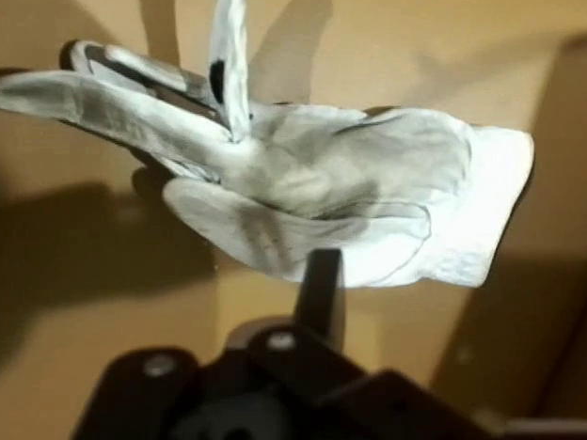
The camera sees the spot at x=146, y=281 at a depth of 29cm.
Of the spot at x=485, y=72 and the spot at x=374, y=432, the one in front from the camera's view is the spot at x=374, y=432.
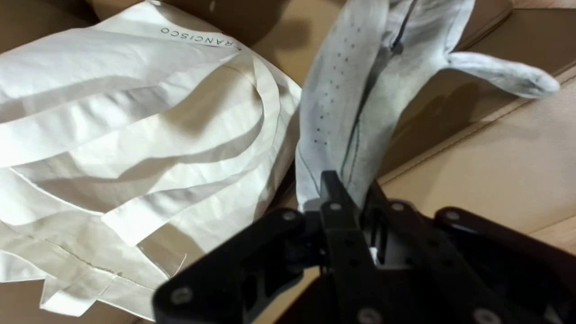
The camera sees the spot at x=103, y=135 at a depth of 27cm.
Of the spot at x=343, y=273 and the spot at x=289, y=59, the one in front from the camera's view is the spot at x=343, y=273.
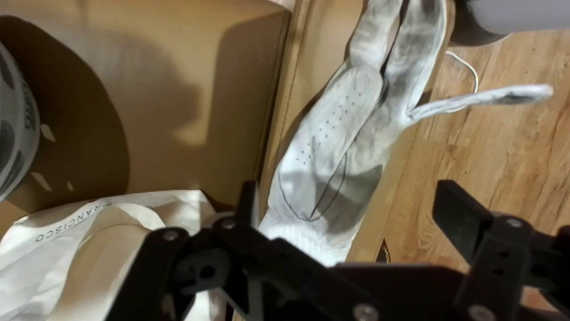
The camera sees the spot at x=541, y=229 at a depth of 96cm.
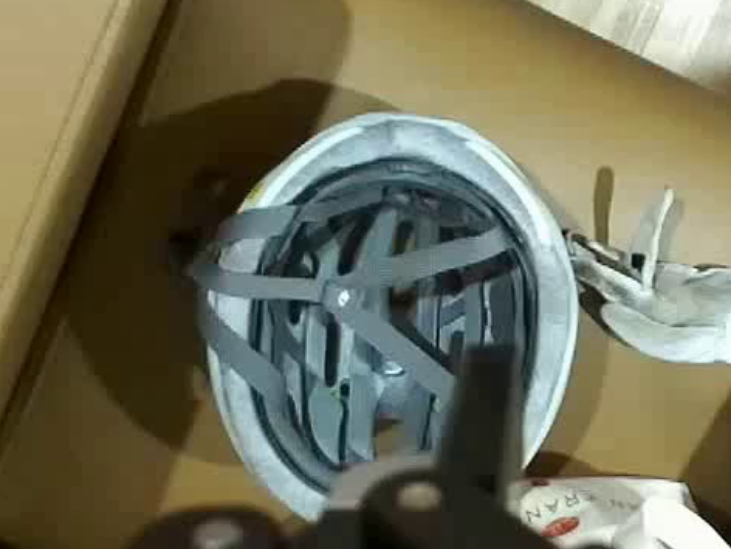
The camera sees the spot at x=603, y=374 at a depth of 83cm.
